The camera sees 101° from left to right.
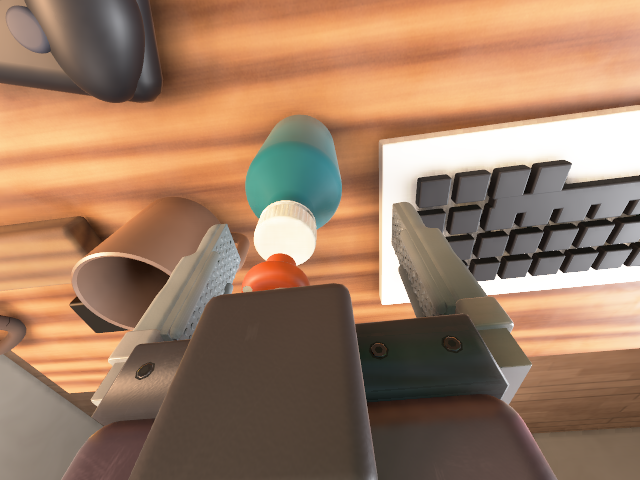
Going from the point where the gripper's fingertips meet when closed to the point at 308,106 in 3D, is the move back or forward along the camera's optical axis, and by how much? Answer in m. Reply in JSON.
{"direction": "forward", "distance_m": 0.063}

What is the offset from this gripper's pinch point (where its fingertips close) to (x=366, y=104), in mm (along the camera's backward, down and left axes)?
(-62, -109, -44)

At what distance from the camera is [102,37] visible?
15.5 cm

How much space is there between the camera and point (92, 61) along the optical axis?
6.31 inches

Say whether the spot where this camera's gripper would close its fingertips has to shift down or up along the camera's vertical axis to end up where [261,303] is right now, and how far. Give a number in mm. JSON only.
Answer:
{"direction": "down", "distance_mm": 17}

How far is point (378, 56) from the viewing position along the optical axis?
0.20 m

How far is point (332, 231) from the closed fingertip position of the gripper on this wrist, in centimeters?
13.4

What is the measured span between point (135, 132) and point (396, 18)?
0.756 ft

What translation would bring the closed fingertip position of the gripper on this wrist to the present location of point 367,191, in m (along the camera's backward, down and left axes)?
(-0.107, -0.045, -0.053)

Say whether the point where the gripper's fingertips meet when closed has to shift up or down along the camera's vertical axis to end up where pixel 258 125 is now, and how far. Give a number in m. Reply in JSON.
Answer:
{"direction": "up", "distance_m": 0.096}

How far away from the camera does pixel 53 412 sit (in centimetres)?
192.1

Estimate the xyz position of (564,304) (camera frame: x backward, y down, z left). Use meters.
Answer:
(-0.362, 0.089, -0.336)

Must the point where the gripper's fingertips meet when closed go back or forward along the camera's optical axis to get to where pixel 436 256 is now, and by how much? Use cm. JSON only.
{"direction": "back", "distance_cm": 5.3}

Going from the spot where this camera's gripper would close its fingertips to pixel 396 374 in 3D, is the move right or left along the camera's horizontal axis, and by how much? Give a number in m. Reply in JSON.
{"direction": "right", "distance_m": 0.022}

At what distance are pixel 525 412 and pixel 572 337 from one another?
2.60 metres

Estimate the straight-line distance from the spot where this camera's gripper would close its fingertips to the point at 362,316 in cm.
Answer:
25.0

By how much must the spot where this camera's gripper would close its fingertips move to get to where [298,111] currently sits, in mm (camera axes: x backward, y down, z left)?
(-65, -105, 13)

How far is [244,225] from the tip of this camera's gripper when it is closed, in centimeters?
15.0

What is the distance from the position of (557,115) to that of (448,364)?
0.28m

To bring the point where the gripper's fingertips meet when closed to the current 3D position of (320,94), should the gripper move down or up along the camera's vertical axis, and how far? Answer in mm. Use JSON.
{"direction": "up", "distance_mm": 115}
